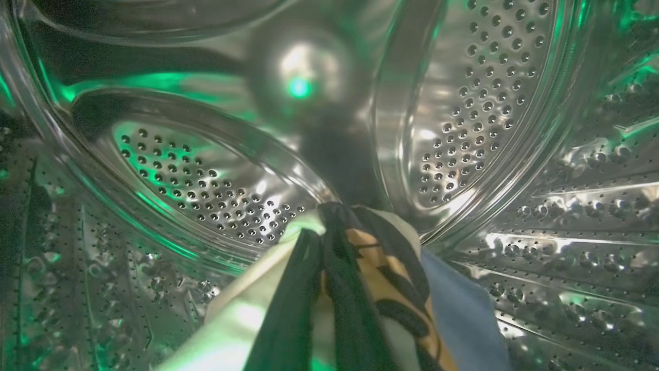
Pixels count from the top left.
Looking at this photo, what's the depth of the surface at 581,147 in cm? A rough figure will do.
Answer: 21
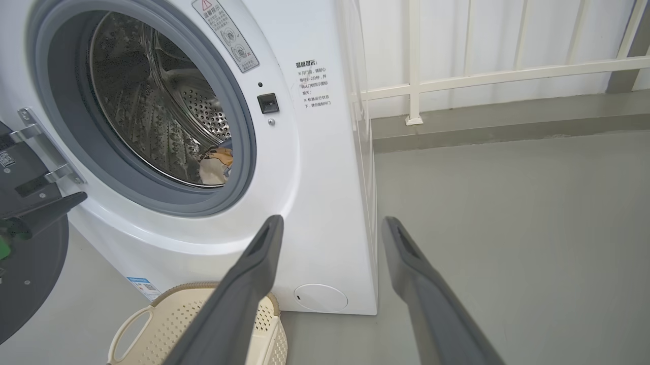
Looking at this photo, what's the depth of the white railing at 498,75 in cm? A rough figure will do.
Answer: 93
